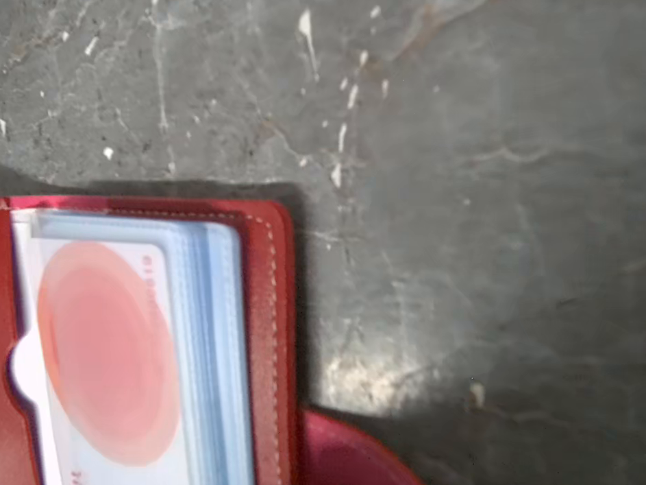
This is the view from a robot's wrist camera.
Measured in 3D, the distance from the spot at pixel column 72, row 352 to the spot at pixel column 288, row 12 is 4 in.
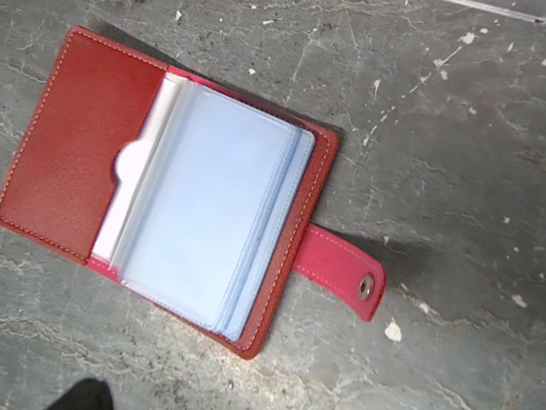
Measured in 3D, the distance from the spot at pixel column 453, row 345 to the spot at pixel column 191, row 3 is 8 in.
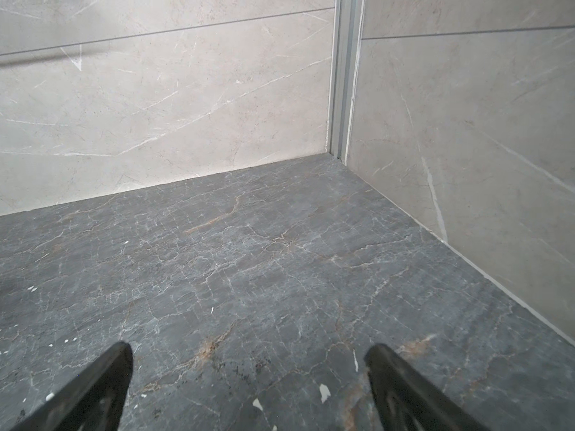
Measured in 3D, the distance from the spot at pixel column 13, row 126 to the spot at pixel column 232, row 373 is 20 in.
